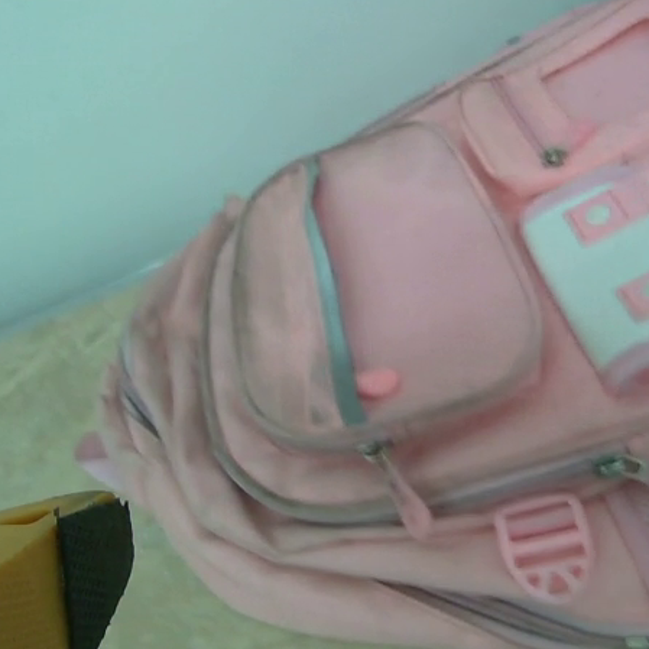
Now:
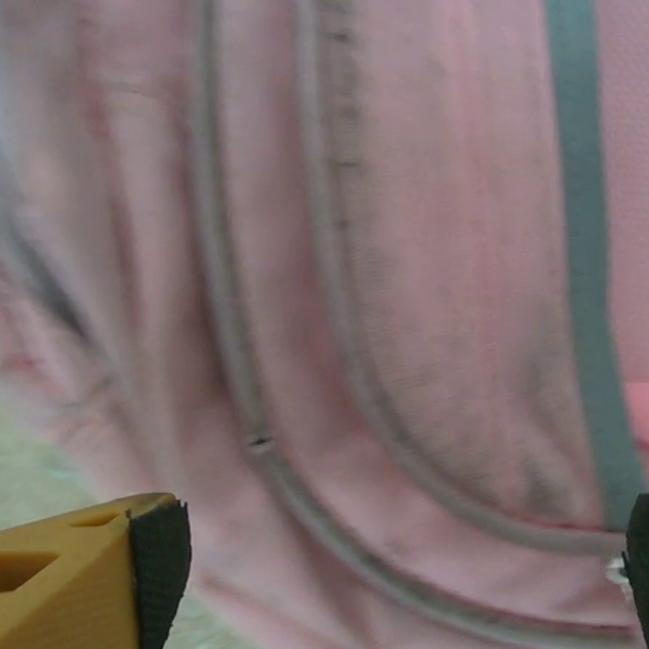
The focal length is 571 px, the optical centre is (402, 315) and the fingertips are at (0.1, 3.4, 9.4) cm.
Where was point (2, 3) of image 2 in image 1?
[134, 323]
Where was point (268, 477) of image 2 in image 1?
[222, 468]
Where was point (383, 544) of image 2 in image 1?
[273, 485]
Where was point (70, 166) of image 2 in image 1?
[151, 367]
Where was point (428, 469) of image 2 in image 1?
[271, 425]
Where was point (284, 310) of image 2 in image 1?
[228, 396]
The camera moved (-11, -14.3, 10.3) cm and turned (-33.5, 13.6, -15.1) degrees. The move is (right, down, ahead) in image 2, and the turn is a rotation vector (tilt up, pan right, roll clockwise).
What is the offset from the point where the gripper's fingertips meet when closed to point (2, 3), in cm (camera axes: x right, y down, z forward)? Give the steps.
Same point in image 1: (134, 323)
Lens distortion: small
Without the rotation = (134, 323) rotated by (33.5, -13.6, 15.1) degrees = (-95, -226)
Disparity in y = -226 - 3 = -229 px
Pixels from centre = -226 - 315 = -541 px
Depth = (focal length * move down - pixels from centre * move ahead) / disparity = (571 * (-14.3) - (-541) * 10.3) / (-229) = (-8165.3 - (-5572.3)) / (-229) = -2593 / (-229) = 11.3 cm
Right of the camera = (x - centre x) * depth / focal length = (2 - 402) * 11.3 / 571 = -7.9 cm
Down from the camera = (y - centre y) * depth / focal length = (3 - 315) * 11.3 / 571 = -6.2 cm
From the fingertips = (right, down, depth) - fingertips = (-7.9, -6.2, 11.3) - (0.1, 3.4, 9.4) = (-8.0, -9.6, 1.9) cm
Between the fingers? no
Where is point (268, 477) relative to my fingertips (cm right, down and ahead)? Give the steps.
Same point in image 1: (222, 468)
Lens distortion: small
Without the rotation = (222, 468) rotated by (33.5, -13.6, 15.1) degrees = (51, 40)
Disparity in y = 40 - 477 = -437 px
Pixels from centre = 40 - 315 = -275 px
Depth = (focal length * move down - pixels from centre * move ahead) / disparity = (571 * (-14.3) - (-275) * 10.3) / (-437) = (-8165.3 - (-2832.5)) / (-437) = -5332.8 / (-437) = 12.2 cm
Right of the camera = (x - centre x) * depth / focal length = (268 - 402) * 12.2 / 571 = -2.9 cm
Down from the camera = (y - centre y) * depth / focal length = (477 - 315) * 12.2 / 571 = 3.5 cm
From the fingertips = (right, down, depth) - fingertips = (-2.9, 3.5, 12.2) - (0.1, 3.4, 9.4) = (-3.0, 0.1, 2.8) cm
Between the fingers? no
